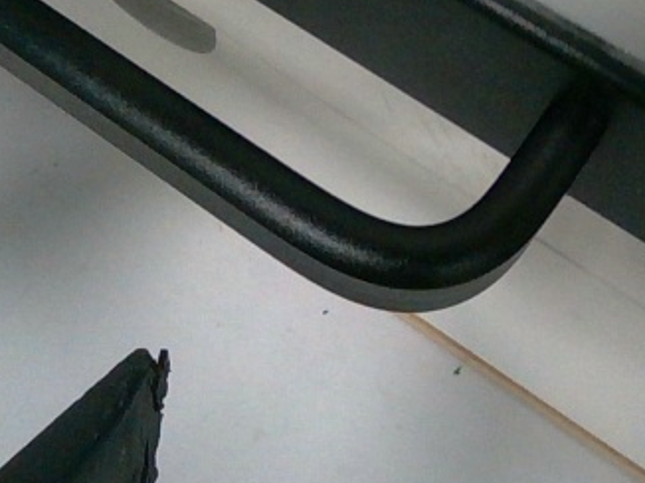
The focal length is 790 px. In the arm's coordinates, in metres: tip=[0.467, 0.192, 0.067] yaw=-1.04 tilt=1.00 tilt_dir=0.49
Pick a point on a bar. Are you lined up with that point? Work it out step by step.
Bar: pixel (525, 187)
Where the gripper would land if it went straight down: (448, 350)
Offset right in the picture ≈ 0.003 m
Offset up in the picture ≈ 0.010 m
Picture right, in the arm's axes = (cos(yaw), sin(yaw)) = (cos(-1.04), sin(-1.04)) = (0.506, -0.862)
Picture up, in the arm's axes = (-sin(yaw), cos(yaw)) = (0.862, 0.506)
Move = offset right × picture right + offset up × picture up = 0.003 × (0.506, -0.862) + 0.010 × (0.862, 0.506) = (0.010, 0.002) m
New position = tip + move = (0.467, 0.192) + (0.010, 0.002) = (0.477, 0.194) m
Distance to move = √(0.010² + 0.002²) = 0.010 m
Lined up (within 0.02 m)? 0.010 < 0.02, so yes
